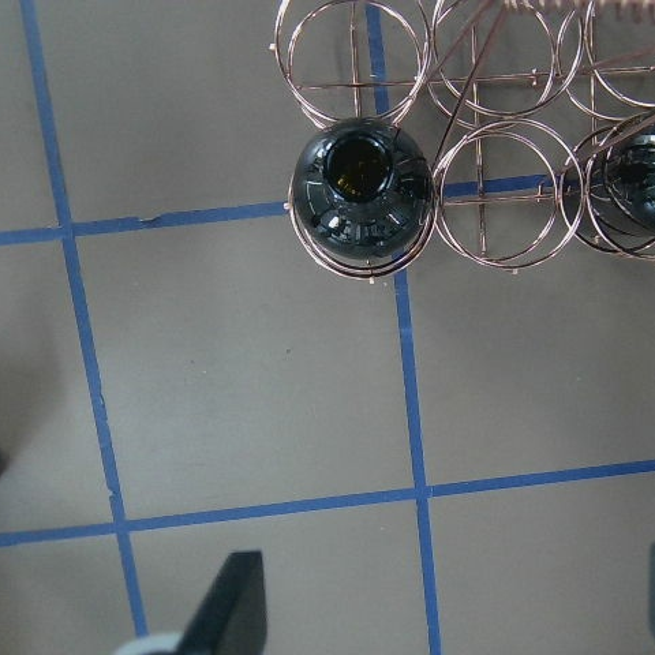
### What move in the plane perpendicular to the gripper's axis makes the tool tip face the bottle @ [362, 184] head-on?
left 28 mm, then up 103 mm

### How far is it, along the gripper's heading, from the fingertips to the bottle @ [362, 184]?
76 mm

